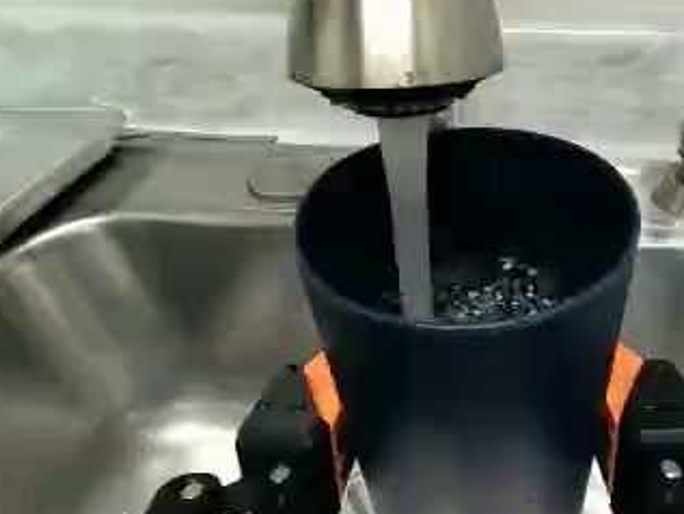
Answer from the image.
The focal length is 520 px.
<question>the camera and the spot at pixel (117, 11) less than 100 cm apart?
(A) No (B) Yes</question>
<answer>(B) Yes</answer>
<question>the camera and the spot at pixel (154, 424) less than 100 cm apart?
(A) No (B) Yes</question>
<answer>(B) Yes</answer>
<question>the camera and the spot at pixel (7, 184) less than 20 cm apart?
(A) Yes (B) No</question>
<answer>(B) No</answer>
<question>the camera and the spot at pixel (682, 450) less than 7 cm apart?
(A) Yes (B) No</question>
<answer>(B) No</answer>
